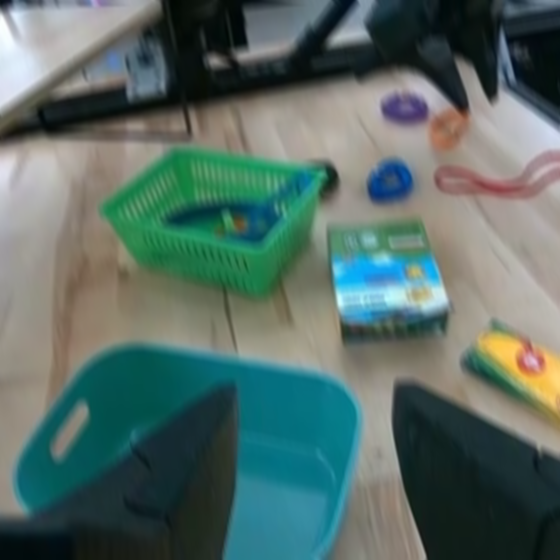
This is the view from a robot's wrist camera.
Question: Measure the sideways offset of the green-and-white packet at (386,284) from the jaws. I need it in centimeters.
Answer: right 6.7 centimeters

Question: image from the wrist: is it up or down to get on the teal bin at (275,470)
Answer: down

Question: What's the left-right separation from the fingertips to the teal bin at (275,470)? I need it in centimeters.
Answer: left 0.7 centimeters

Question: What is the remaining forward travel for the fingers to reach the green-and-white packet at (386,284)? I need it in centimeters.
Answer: approximately 24.9 centimeters

